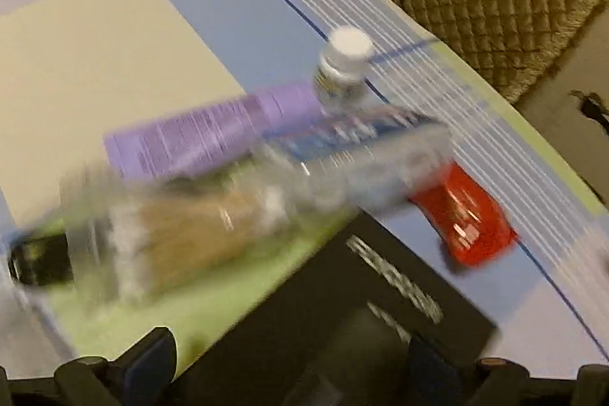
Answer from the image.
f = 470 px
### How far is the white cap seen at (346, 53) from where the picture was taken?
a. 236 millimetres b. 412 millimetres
a

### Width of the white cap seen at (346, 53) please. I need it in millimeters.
24 millimetres

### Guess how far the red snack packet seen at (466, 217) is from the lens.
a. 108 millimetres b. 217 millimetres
b

